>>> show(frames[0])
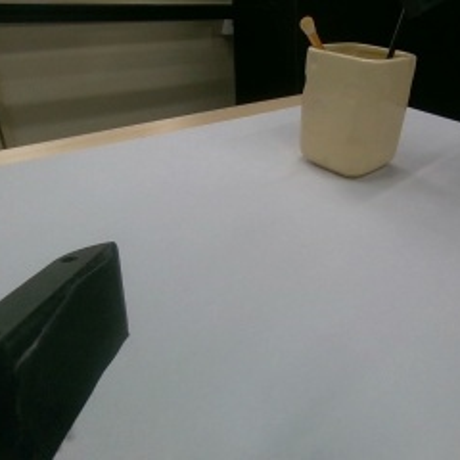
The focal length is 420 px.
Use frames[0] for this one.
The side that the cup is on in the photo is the right.
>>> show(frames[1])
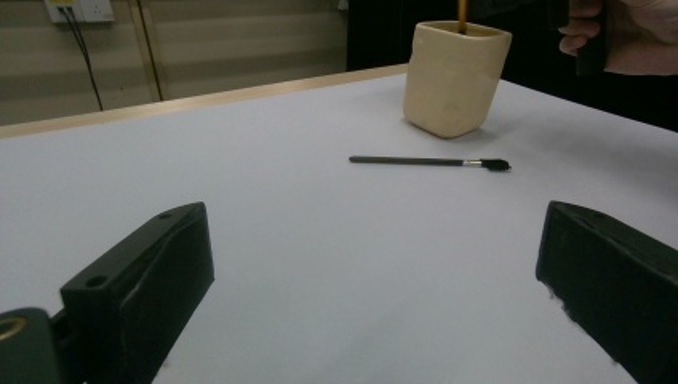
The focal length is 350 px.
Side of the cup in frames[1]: right.
